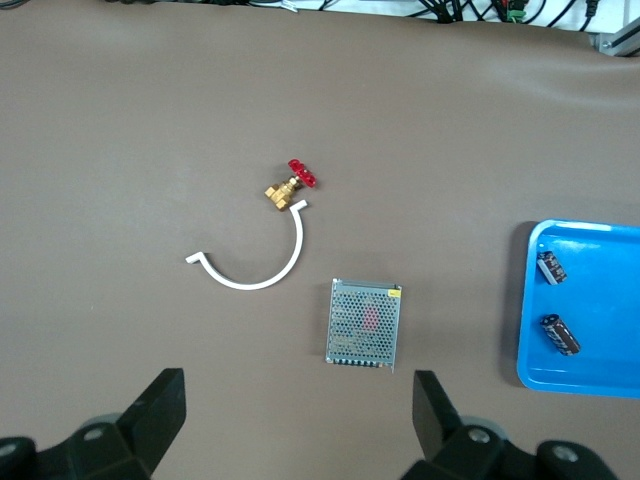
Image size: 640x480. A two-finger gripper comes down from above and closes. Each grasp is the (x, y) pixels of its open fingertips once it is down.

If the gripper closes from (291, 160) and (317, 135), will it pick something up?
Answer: No

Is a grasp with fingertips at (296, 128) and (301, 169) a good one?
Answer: No

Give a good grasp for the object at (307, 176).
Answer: [[293, 184], [312, 167]]

